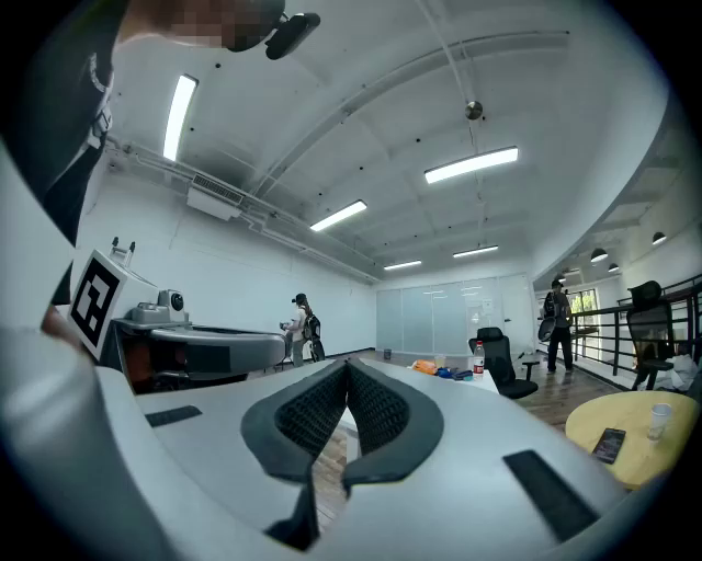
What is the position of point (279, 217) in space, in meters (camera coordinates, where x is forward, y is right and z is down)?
(3.474, -1.575, -1.340)

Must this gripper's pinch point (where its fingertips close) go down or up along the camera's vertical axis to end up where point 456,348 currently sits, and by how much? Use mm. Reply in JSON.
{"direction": "down", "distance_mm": 2205}

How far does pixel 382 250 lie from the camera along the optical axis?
5.828m

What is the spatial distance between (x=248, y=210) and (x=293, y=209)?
4.106 feet

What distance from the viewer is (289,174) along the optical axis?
9.220ft

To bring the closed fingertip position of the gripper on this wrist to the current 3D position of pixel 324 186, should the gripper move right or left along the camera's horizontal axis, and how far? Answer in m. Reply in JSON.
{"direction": "left", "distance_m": 0.506}

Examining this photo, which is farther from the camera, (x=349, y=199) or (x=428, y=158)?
(x=349, y=199)

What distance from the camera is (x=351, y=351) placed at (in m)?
5.316

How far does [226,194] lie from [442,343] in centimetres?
670.9

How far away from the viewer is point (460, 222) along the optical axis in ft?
13.374

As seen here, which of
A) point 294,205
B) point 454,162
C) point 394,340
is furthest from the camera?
point 394,340

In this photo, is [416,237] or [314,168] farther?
[416,237]

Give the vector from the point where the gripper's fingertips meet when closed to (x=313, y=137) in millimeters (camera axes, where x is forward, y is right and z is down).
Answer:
(1814, -498, -2034)

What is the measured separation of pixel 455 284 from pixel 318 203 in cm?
483.6

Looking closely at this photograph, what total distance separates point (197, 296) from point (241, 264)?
111.1cm

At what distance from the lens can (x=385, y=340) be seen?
19.640 ft

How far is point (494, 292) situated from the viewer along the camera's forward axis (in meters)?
4.079

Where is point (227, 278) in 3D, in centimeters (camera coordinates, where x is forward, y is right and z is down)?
(295.2, -247.8, 4.7)

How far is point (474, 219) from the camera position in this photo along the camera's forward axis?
3828 millimetres

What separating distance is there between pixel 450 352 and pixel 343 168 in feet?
18.895

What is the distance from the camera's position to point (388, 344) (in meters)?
5.851

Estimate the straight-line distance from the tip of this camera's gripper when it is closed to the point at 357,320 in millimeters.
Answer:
5801

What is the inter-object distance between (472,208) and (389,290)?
158.53 inches

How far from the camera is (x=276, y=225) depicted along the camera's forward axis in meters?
3.460

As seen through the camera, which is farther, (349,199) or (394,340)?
(394,340)

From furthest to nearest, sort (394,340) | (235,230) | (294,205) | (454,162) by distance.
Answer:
(394,340) > (294,205) > (235,230) > (454,162)

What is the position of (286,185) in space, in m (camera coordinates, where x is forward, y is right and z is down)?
(3.107, -1.299, -1.911)
